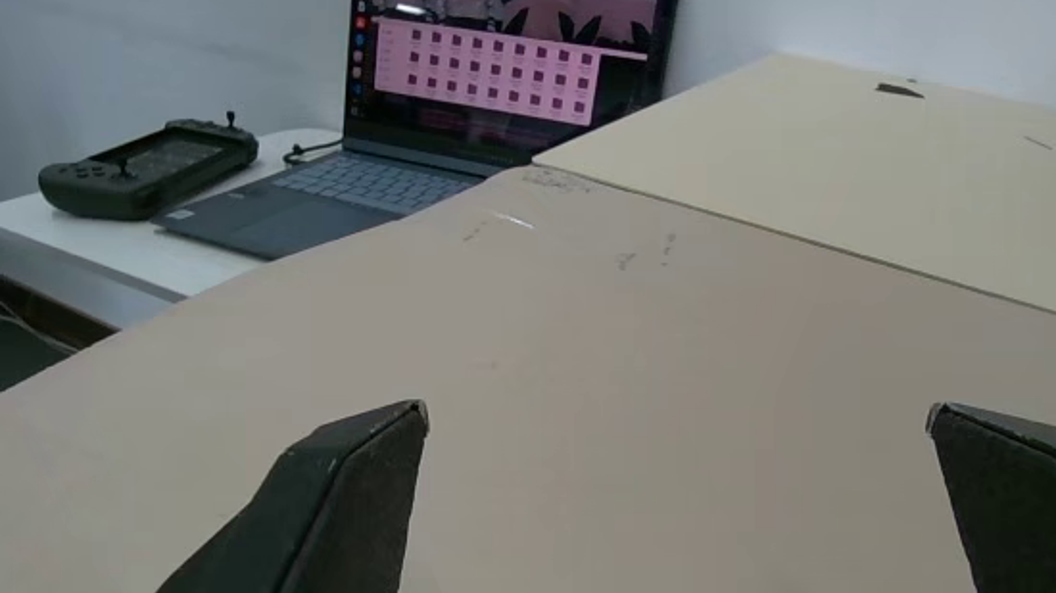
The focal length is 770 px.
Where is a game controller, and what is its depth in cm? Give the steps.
Position in the image: (144, 166)
Edge pixels: (56, 207), (253, 136)
Size in pixels = √((253 − 56)² + (207 − 136)²) = 209 px
Real size ≈ 17.8 cm
Distance = focal length × real size ÷ size in pixels = 770 × 17.8 ÷ 209 = 65.6 cm
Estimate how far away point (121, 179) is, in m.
0.581
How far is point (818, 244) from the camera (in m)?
0.309
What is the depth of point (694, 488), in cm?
17.4
